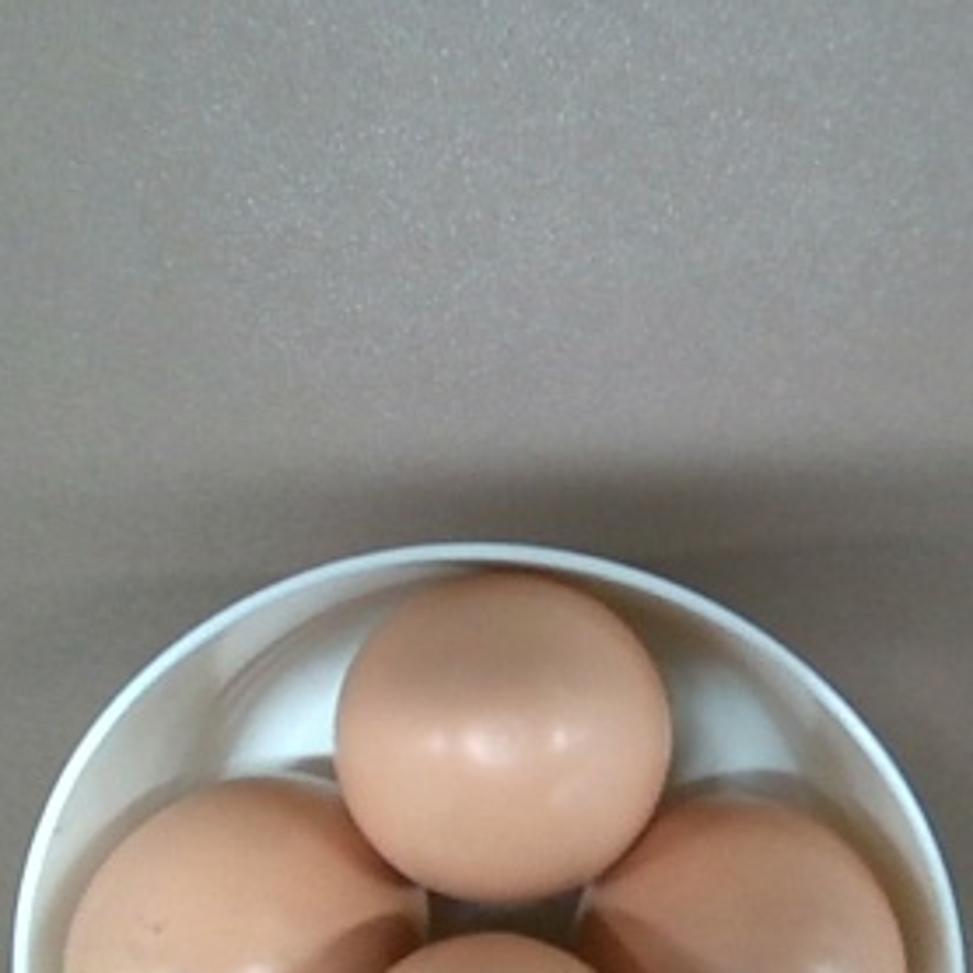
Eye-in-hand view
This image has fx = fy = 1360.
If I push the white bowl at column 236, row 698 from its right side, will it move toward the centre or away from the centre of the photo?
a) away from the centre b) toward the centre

a)

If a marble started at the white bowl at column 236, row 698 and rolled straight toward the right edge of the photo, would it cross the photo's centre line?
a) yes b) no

a)

